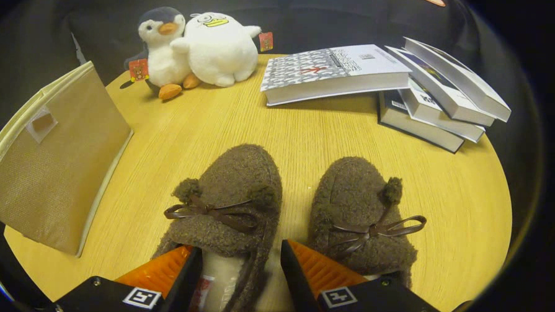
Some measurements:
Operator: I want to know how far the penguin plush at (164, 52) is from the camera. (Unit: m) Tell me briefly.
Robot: Roughly 0.30 m.
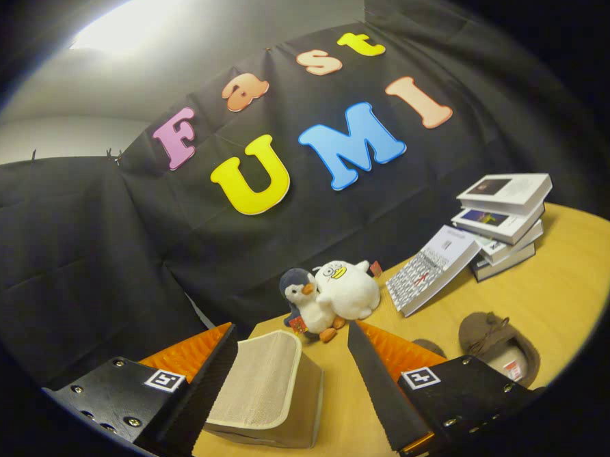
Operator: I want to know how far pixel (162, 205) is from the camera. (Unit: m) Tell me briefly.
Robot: Roughly 0.97 m.
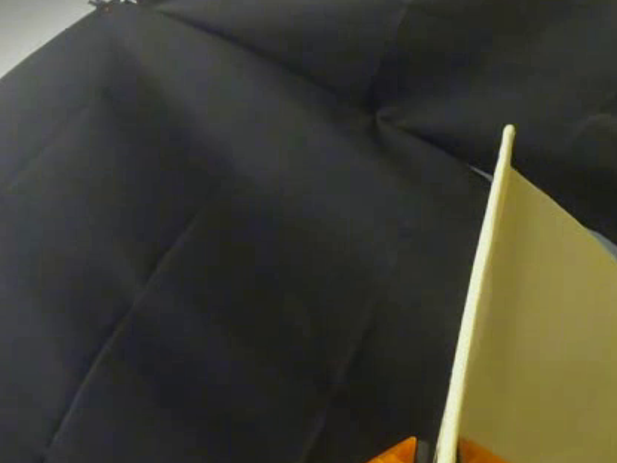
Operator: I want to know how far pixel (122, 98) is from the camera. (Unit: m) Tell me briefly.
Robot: Roughly 0.92 m.
